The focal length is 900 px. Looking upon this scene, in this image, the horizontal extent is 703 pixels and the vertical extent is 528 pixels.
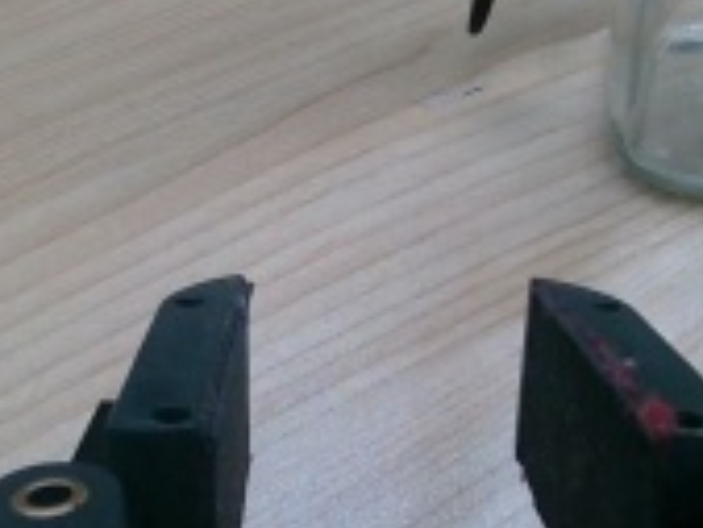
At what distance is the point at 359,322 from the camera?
164 mm

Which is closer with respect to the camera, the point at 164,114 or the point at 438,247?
the point at 438,247

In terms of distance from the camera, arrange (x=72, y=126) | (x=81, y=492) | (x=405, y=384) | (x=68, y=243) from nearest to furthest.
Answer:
1. (x=81, y=492)
2. (x=405, y=384)
3. (x=68, y=243)
4. (x=72, y=126)

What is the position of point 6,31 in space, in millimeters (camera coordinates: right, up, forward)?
(-91, 61, 234)

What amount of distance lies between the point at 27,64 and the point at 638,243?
15.1 cm

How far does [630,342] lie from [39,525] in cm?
5.7

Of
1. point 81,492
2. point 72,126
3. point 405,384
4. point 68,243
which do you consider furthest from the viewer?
point 72,126

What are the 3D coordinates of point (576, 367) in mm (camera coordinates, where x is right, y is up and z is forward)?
(22, -10, 90)

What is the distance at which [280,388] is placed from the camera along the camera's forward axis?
15.2 centimetres

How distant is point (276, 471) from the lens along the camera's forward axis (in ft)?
0.462

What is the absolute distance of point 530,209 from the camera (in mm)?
187

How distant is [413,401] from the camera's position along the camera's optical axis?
15.1 cm

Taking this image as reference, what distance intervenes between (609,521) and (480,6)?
137 mm

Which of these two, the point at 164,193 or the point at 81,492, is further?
the point at 164,193

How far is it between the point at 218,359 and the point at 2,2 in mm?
197

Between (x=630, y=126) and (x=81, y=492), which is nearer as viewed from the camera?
(x=81, y=492)

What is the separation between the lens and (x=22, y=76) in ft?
0.719

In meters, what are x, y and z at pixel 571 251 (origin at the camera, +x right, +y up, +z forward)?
(0.042, 0.002, 0.178)

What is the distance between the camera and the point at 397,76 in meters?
0.220

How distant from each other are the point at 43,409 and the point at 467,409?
7.1 centimetres

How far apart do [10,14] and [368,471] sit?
16.9cm

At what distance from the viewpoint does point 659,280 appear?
0.564ft

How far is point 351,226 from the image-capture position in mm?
182
